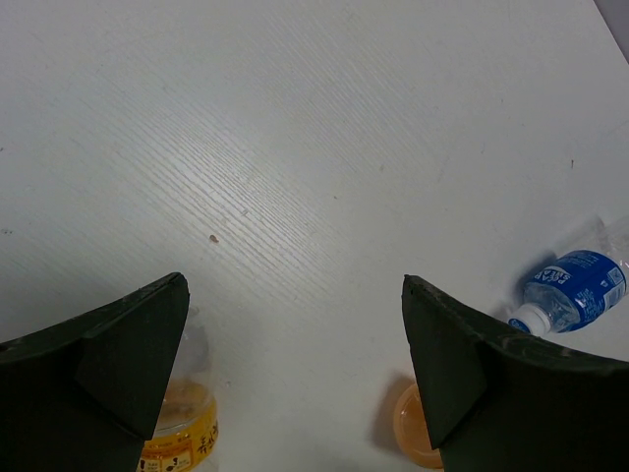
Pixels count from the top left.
<question>depth check: the blue-label bottle at pixel (576, 291) beyond the surface at (236, 168)? Answer yes or no.</question>
<answer>Yes</answer>
<question>Looking at this photo, what's the depth of the surface at (577, 131)? Use cm.</question>
<answer>43.4</answer>
<question>Which is further off, the yellow-labelled bottle at pixel (182, 433) or the surface at (458, 425)?</question>
<answer>yellow-labelled bottle at pixel (182, 433)</answer>
<question>Tell me how far into the scene the surface at (110, 390) sits, measured from the camera. Use cm.</question>
<answer>9.3</answer>
<question>Is the surface at (592, 335) set back farther from the camera than the surface at (430, 329)? Answer yes or no.</question>
<answer>Yes</answer>
<question>Could you estimate how far the surface at (197, 415) is from the camera? Use cm.</question>
<answer>22.2</answer>
<question>Judging from the image, how far is the surface at (236, 168) from the blue-label bottle at pixel (576, 291)? Use cm.</question>
<answer>32.3</answer>
